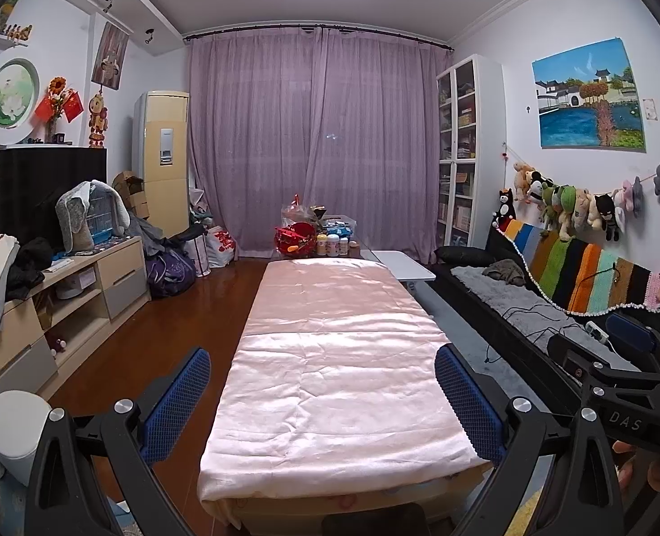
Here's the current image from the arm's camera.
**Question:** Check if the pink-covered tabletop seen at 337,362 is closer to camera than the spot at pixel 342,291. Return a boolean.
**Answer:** True

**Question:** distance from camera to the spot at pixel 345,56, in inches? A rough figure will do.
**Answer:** The depth is 85 inches.

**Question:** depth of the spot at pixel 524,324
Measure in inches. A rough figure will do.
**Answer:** Its depth is about 42 inches.

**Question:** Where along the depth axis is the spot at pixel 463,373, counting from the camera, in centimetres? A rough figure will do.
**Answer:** Maybe 9 centimetres.

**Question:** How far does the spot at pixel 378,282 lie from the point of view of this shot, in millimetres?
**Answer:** Roughly 1057 millimetres from the viewpoint.

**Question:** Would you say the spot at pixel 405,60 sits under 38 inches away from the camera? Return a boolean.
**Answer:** False

